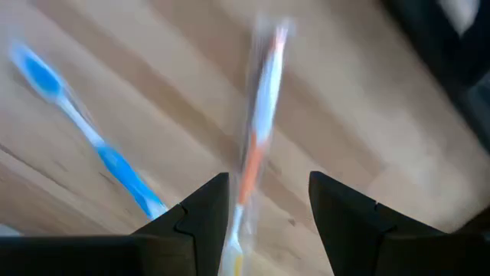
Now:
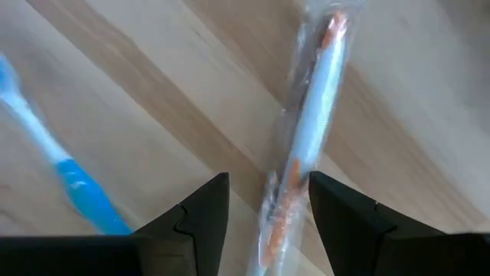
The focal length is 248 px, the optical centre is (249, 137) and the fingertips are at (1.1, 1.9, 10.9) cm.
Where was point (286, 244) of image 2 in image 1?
[254, 189]
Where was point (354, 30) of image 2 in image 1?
[291, 42]
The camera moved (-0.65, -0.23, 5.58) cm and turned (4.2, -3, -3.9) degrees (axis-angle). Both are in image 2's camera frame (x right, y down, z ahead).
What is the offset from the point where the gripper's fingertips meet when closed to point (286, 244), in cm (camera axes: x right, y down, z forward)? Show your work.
Same point in image 1: (254, 189)
Lens distortion: small
With the camera's turn undone = (254, 189) rotated by (-4.2, 3, 3.9) degrees = (263, 209)
Parallax in y = 209 − 244 = -35 px
Pixels from centre = 209 − 137 = 72 px
Depth = (focal length × move down − pixels from centre × move ahead) / parallax = (248 × (-0.23) − 72 × 5.58) / (-35) = (-57.04 − 401.76) / (-35) = -458.8 / (-35) = 13.1 cm
Right of the camera = (x − centre x) × depth / focal length = (286 − 249) × 13.1 / 248 = 2.0 cm
Down from the camera = (y − centre y) × depth / focal length = (244 − 137) × 13.1 / 248 = 5.7 cm
Offset = (right, down, depth) − fingertips = (2.0, 5.7, 13.1) − (1.1, 1.9, 10.9) = (0.9, 3.8, 2.2) cm
Would the fingertips close on that exact spot? no
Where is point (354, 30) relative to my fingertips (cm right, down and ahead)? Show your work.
Same point in image 1: (291, 42)
Lens distortion: small
With the camera's turn undone = (291, 42) rotated by (-4.2, 3, 3.9) degrees = (309, 65)
Parallax in x = 309 − 354 = -45 px
Pixels from centre = 309 − 249 = 60 px
Depth = (focal length × move right − pixels from centre × move ahead) / parallax = (248 × (-0.65) − 60 × 5.58) / (-45) = (-161.2 − 334.8) / (-45) = -496 / (-45) = 11.0 cm
Right of the camera = (x − centre x) × depth / focal length = (354 − 249) × 11.0 / 248 = 4.7 cm
Down from the camera = (y − centre y) × depth / focal length = (30 − 137) × 11.0 / 248 = -4.7 cm
Offset = (right, down, depth) − fingertips = (4.7, -4.7, 11.0) − (1.1, 1.9, 10.9) = (3.6, -6.6, 0.1) cm
Would the fingertips close on that exact spot? no
